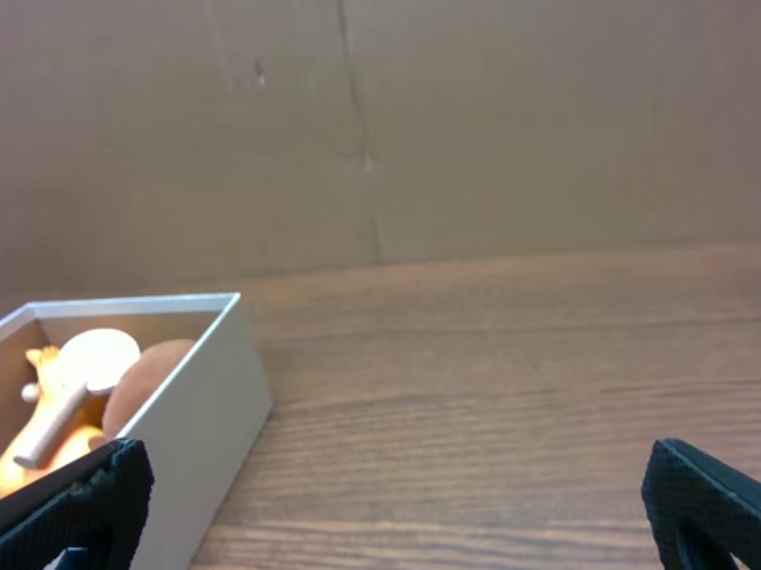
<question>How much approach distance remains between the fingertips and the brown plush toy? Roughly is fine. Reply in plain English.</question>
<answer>Estimated 8in.</answer>
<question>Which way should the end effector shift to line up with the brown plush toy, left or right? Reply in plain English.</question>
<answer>The answer is left.</answer>
